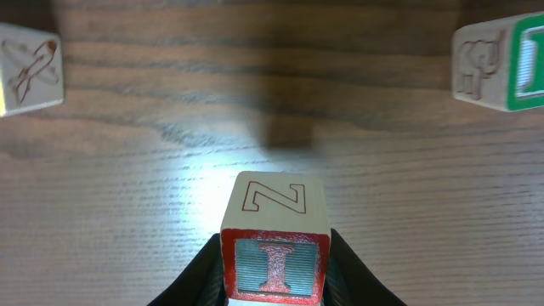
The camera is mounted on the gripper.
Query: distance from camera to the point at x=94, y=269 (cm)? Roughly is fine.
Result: 16
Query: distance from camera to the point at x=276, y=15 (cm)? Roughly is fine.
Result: 11
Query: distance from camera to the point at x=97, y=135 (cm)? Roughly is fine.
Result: 13
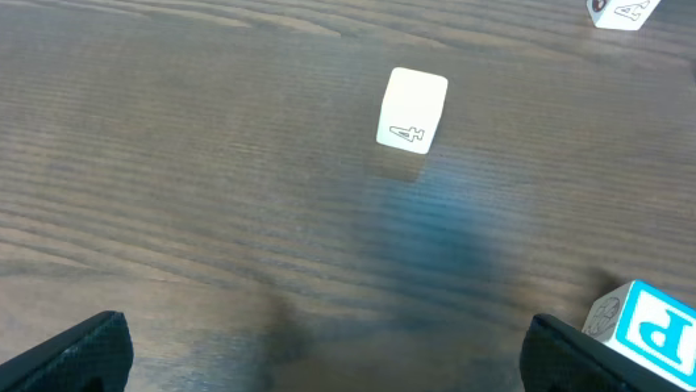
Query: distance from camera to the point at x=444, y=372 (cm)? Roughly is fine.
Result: 18
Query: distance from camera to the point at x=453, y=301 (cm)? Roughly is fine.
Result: 20
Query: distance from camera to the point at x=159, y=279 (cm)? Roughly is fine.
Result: 19
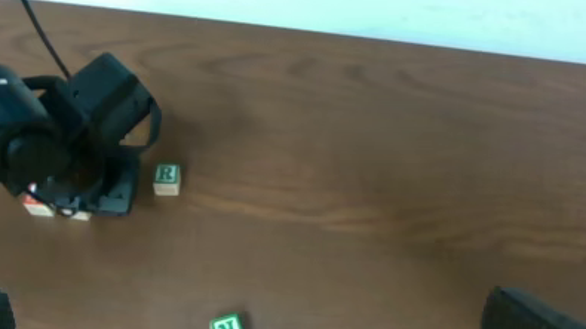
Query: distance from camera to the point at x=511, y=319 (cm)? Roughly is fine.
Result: 9
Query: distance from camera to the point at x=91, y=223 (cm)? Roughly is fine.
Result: 58
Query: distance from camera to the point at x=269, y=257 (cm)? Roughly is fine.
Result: 58
